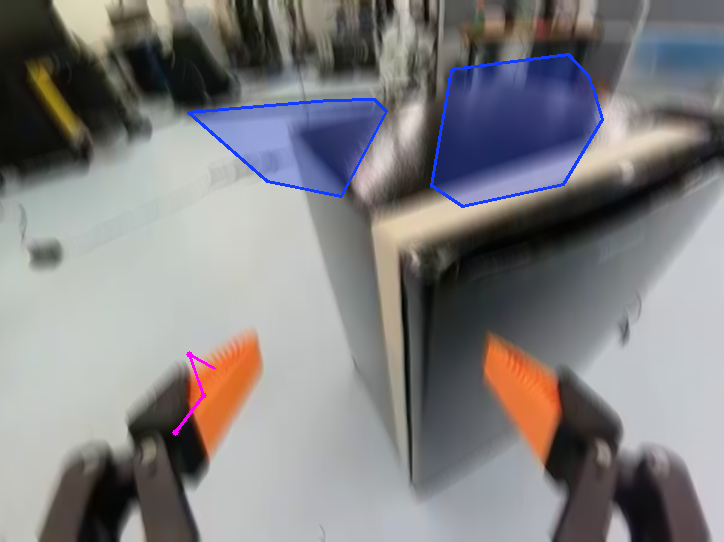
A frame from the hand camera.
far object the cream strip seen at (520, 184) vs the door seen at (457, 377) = the door
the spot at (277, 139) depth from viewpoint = 300.5 cm
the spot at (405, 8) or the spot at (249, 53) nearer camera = the spot at (405, 8)
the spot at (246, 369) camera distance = 16.0 cm
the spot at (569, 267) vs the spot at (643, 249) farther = the spot at (643, 249)
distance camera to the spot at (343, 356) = 103.0 cm
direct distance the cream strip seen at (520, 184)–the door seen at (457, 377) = 21.7 cm
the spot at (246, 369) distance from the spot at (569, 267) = 29.0 cm
